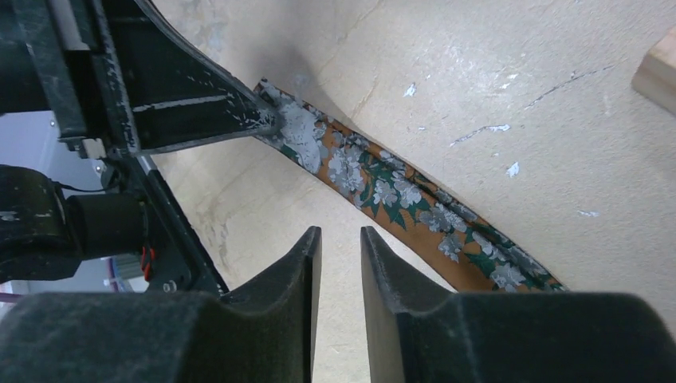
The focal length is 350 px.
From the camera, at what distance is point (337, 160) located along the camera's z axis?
0.692 feet

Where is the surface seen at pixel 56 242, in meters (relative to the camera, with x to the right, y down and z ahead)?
(-0.224, 0.035, 0.267)

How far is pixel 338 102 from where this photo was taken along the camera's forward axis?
226 millimetres

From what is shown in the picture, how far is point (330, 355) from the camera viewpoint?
24.4cm

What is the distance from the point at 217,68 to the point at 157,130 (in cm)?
4.5

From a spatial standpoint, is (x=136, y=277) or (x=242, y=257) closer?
(x=242, y=257)

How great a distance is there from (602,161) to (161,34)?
21.1cm

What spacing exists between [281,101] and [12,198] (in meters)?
0.224

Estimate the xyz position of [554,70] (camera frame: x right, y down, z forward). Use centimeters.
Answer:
(9.6, -5.8, 15.7)

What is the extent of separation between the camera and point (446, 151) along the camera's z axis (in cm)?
18.8

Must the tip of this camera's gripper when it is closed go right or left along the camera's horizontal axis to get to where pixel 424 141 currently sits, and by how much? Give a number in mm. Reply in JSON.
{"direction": "right", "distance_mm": 47}

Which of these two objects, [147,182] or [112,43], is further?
[147,182]

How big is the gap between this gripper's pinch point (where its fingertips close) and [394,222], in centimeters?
5.5

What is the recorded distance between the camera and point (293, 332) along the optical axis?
6.6 centimetres

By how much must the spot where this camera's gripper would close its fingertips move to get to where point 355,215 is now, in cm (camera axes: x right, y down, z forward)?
(0.8, -0.3, 7.5)

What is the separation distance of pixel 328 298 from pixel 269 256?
0.203 ft

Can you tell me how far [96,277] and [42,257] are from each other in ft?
0.658

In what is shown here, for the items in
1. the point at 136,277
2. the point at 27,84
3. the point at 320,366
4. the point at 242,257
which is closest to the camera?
the point at 27,84

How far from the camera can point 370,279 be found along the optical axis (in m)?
0.094

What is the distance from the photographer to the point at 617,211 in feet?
0.483

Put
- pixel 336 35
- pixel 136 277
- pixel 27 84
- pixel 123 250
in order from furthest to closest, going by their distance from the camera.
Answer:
pixel 136 277, pixel 123 250, pixel 336 35, pixel 27 84

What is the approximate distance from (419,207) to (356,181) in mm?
42

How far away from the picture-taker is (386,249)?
0.113 meters

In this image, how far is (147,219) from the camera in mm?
342

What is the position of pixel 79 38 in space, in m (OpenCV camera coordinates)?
(-0.109, -0.065, 0.140)

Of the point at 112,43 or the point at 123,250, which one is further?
the point at 123,250

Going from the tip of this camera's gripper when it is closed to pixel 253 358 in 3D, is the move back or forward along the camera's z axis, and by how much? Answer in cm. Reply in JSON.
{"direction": "back", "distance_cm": 10.0}
